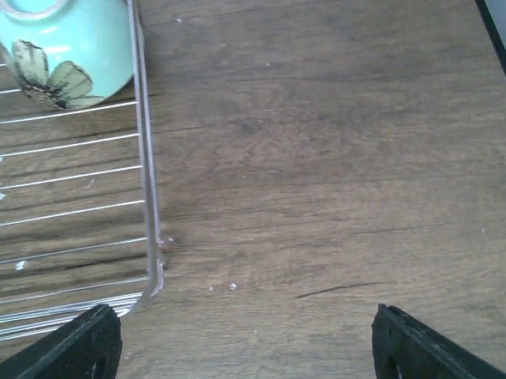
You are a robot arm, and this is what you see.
Prompt: How far across, left or right, is the bowl at pixel (67, 47) from the jaws? No need to be exact. Spell it out.
Response: left: one hundred thirty-three millimetres

Prompt: Teleop question: on the wrist feed, do I drive up or down to aim at the bowl at pixel (67, 47)?
Response: up

Prompt: How far to go forward till I'm level with the bowl at pixel (67, 47)? No need to be exact. Spell it out.
Response: one hundred ninety-nine millimetres

